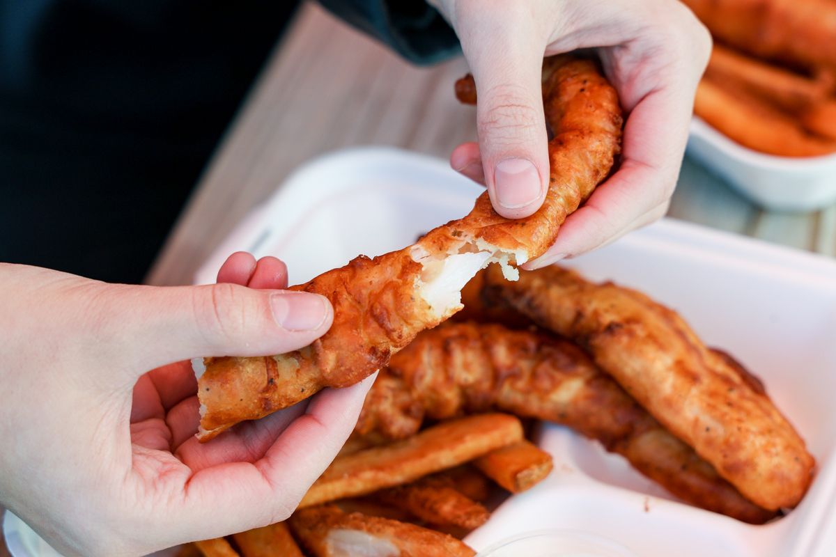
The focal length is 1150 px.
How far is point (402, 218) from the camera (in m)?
0.505
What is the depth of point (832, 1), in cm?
50.0
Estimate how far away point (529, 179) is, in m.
0.333
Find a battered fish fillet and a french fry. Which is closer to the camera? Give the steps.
Battered fish fillet: at (426, 267), depth ≈ 32.9 cm
French fry: at (413, 457), depth ≈ 38.4 cm
Depths: 32.9 < 38.4
Closer: battered fish fillet
